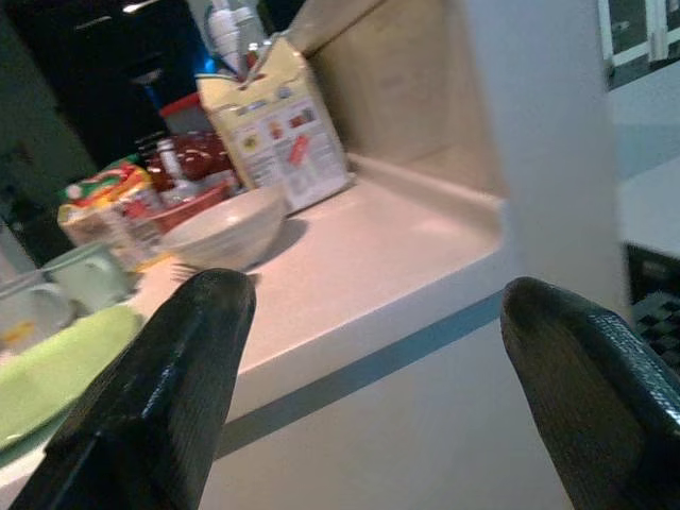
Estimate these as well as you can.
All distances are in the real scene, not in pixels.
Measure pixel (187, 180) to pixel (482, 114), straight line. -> Best guess: 48.4 centimetres.
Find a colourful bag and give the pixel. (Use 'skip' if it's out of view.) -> (105, 203)
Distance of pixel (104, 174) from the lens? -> Roughly 71.0 centimetres.
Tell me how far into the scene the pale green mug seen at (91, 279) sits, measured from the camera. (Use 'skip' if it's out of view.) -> Depth: 53.3 centimetres.
